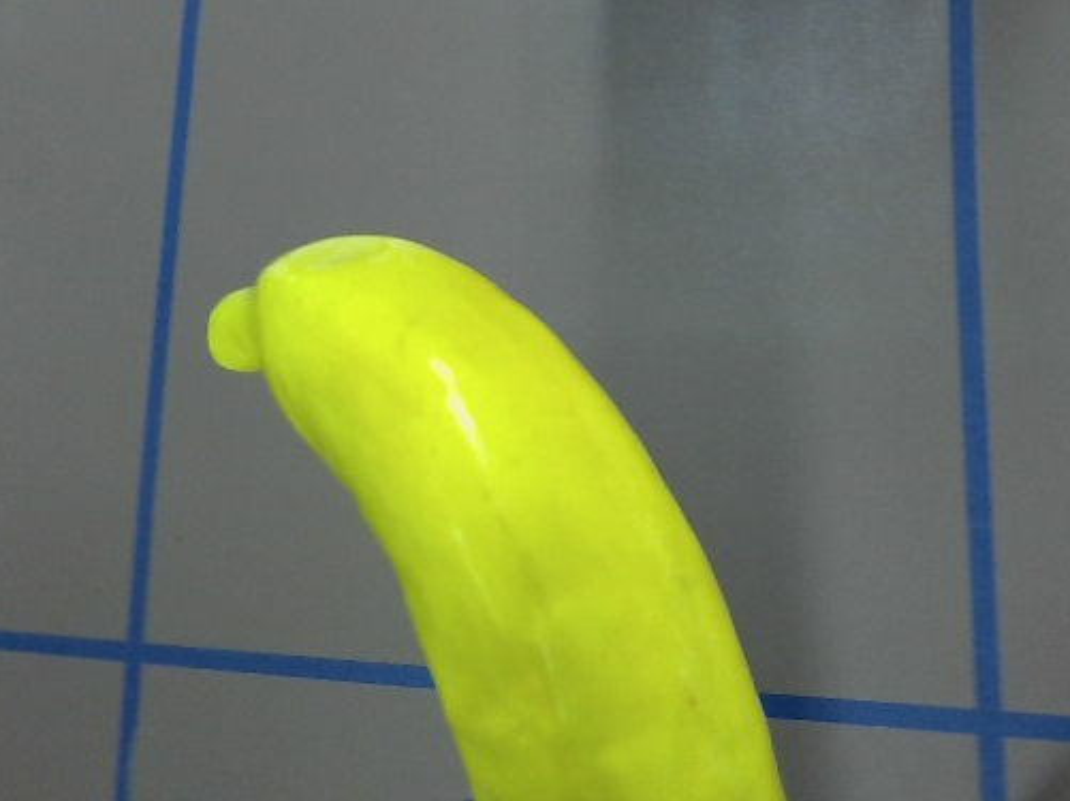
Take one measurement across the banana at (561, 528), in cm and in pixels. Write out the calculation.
Actual size ≈ 3.9 cm
Endpoints: (411, 616), (659, 473)
Size in pixels = √((659 − 411)² + (616 − 473)²) = 286 px
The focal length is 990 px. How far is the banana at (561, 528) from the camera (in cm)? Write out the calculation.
Distance from the camera = focal length × actual size ÷ size in pixels = 990 × 3.9 ÷ 286 = 13.5 cm
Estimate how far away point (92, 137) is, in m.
0.551
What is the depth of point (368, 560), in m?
0.475
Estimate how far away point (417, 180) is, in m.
0.499
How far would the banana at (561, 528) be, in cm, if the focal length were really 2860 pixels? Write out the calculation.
Distance from the camera = focal length × actual size ÷ size in pixels = 2860 × 3.9 ÷ 286 = 39.0 cm
